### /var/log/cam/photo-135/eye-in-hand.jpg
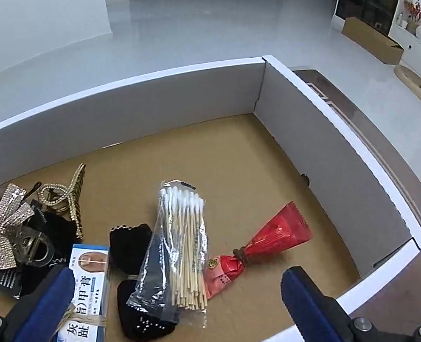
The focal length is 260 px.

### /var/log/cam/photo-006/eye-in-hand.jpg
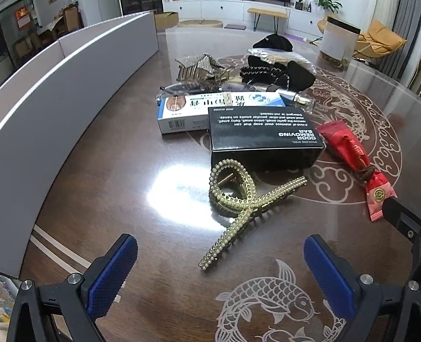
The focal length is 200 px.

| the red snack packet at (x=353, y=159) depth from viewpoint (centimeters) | 18.5 |
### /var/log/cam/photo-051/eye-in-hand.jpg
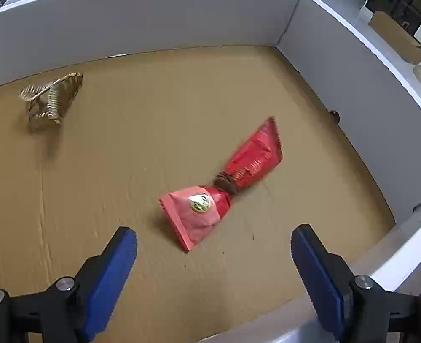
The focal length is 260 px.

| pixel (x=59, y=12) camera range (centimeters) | 16.6 |
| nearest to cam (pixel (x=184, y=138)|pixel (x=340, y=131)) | pixel (x=184, y=138) |
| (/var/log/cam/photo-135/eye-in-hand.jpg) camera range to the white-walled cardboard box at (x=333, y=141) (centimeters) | 32.1 |
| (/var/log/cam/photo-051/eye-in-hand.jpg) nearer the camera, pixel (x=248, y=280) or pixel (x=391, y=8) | pixel (x=248, y=280) |
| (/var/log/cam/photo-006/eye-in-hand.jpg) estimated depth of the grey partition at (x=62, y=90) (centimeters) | 18.1 |
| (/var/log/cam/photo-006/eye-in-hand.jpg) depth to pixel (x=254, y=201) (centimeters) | 15.0 |
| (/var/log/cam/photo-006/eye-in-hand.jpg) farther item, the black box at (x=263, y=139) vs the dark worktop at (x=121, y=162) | dark worktop |
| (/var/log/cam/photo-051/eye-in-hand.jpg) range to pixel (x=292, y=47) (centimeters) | 28.1 |
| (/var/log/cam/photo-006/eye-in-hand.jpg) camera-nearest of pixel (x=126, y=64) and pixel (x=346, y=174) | pixel (x=346, y=174) |
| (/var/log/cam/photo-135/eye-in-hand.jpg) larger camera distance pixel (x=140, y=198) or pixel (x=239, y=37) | pixel (x=239, y=37) |
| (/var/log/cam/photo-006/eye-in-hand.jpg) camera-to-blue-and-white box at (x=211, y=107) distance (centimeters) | 20.4 |
